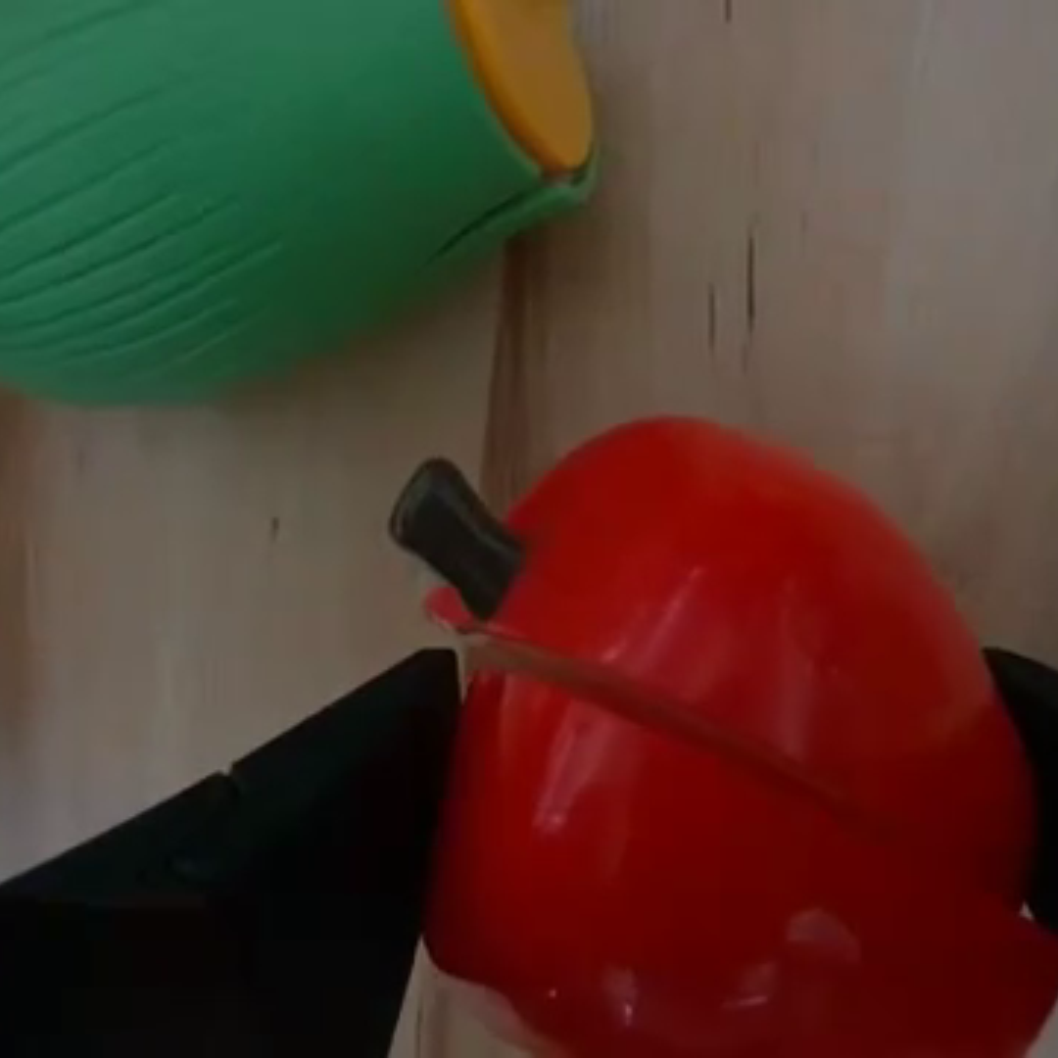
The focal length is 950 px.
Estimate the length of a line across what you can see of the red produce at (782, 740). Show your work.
Real size ≈ 4.9 cm
Edge pixels: (453, 765), (1010, 724)
Apparent size = √((1010 − 453)² + (765 − 724)²) = 559 px
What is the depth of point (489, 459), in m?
0.122
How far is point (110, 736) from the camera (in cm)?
13.6
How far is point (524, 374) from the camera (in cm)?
12.0
